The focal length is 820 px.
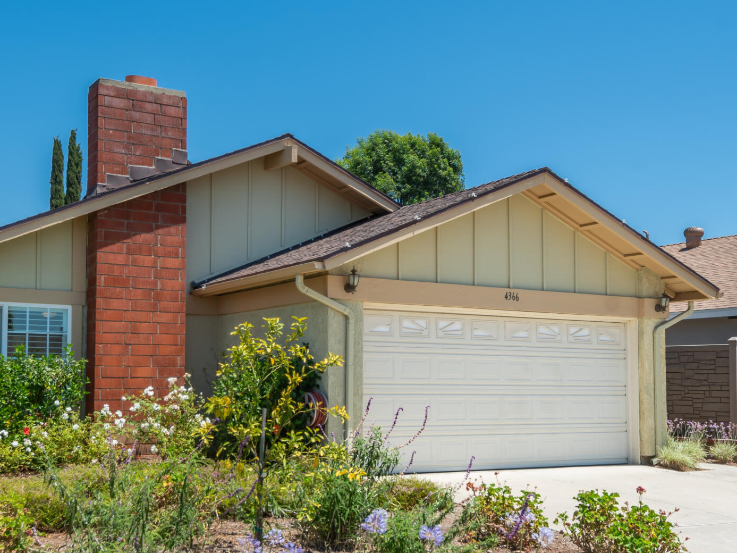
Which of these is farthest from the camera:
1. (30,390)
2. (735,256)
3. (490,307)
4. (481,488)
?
(735,256)

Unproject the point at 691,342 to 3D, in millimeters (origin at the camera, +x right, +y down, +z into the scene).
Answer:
(6361, 1375, 17234)

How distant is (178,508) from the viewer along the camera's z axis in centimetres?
515

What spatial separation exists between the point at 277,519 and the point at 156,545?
1749 millimetres

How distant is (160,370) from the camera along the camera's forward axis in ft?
35.4

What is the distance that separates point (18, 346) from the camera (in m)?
10.2

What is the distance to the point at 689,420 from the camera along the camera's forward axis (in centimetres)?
1518

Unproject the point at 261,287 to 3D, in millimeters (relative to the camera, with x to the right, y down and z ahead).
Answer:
(-1477, 163, 11084)

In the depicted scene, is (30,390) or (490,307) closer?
(30,390)

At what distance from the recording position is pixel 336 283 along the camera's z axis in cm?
1021

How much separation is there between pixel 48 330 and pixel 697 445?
32.5 feet

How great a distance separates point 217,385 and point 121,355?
134 cm

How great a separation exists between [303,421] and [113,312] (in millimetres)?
2913

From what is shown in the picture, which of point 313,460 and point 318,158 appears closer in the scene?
point 313,460

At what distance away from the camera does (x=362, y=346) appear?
10543mm

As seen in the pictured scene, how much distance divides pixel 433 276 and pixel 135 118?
513cm

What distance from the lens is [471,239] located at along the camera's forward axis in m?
11.6

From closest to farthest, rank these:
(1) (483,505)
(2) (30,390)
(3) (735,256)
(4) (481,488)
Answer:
(1) (483,505) < (4) (481,488) < (2) (30,390) < (3) (735,256)

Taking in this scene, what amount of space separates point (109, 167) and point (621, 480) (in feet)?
27.6

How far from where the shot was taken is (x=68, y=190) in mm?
32541

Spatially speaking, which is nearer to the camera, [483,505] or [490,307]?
[483,505]

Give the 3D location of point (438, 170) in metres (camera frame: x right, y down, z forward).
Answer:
(2.69, -4.24, 34.36)

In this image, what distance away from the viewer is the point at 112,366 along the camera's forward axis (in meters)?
10.4
